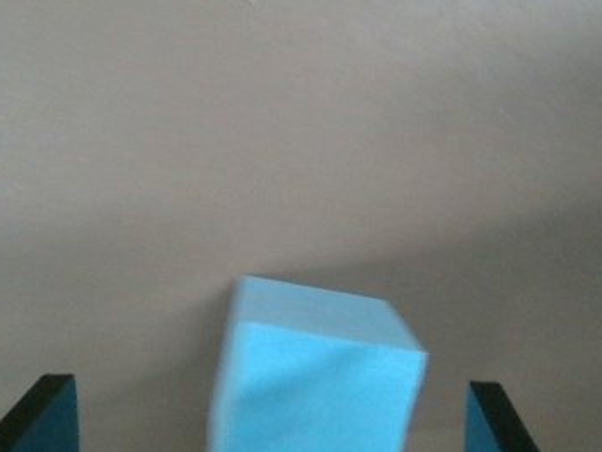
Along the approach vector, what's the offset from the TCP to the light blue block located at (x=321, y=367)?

approximately 32 millimetres

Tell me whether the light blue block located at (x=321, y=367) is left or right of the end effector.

right

